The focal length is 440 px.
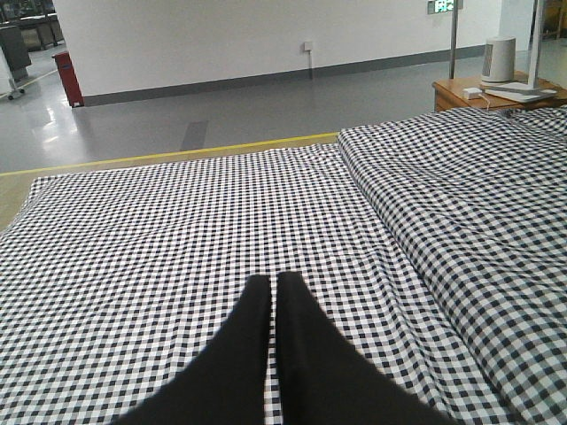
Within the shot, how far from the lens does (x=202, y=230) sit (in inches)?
42.15

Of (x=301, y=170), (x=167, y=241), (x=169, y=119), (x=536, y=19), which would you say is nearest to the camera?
(x=167, y=241)

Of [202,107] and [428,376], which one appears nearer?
[428,376]

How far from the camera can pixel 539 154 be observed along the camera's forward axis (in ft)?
3.342

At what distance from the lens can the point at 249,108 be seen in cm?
388.7

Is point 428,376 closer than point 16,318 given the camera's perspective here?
Yes

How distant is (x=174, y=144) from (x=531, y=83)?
2335 millimetres

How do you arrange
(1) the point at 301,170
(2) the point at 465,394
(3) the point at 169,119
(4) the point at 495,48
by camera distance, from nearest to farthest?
(2) the point at 465,394, (1) the point at 301,170, (4) the point at 495,48, (3) the point at 169,119

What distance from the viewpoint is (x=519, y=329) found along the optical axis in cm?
58.1

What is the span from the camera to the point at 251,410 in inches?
2.44

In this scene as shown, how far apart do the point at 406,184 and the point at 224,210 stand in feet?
1.507

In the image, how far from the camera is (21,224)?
1.232 m

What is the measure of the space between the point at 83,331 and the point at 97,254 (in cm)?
26.7

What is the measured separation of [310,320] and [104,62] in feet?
16.137

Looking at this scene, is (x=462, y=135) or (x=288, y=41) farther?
(x=288, y=41)

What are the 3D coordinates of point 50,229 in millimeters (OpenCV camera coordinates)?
(-594, 94, 1181)

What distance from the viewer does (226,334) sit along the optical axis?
87 mm

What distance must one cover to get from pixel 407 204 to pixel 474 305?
30.7cm

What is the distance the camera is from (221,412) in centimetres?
6.1

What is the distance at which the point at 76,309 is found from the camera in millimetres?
858

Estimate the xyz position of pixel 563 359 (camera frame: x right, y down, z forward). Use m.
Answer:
(0.345, 0.197, 0.524)

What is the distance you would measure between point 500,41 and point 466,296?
1.473 m

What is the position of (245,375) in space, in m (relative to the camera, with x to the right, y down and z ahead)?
(-0.004, 0.029, 0.071)
